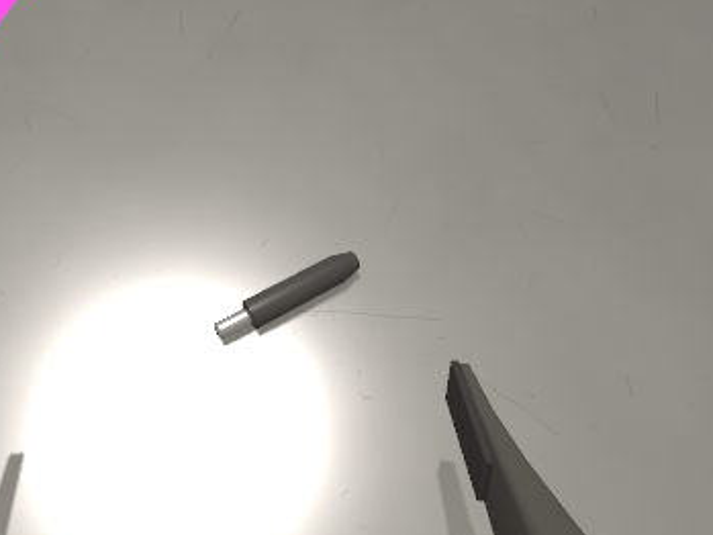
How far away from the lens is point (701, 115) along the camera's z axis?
0.250 meters

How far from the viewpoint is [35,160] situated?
0.191 meters

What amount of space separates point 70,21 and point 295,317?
163mm

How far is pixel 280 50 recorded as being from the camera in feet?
0.767

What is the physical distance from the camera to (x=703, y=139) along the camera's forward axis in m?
0.244

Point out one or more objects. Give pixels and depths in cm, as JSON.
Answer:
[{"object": "plug", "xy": [289, 293], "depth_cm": 17.2}]

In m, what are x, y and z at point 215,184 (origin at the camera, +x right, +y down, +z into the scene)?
(-0.050, -0.029, 0.197)

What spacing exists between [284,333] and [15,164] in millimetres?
114

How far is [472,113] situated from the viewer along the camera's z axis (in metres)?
0.232

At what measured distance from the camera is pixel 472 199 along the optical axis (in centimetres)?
21.1

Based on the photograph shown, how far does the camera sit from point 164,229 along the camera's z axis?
18.6 centimetres

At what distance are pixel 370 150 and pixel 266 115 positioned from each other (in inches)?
1.68

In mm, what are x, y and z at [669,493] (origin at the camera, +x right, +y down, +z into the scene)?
(87, 63, 172)

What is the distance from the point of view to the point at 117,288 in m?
0.173
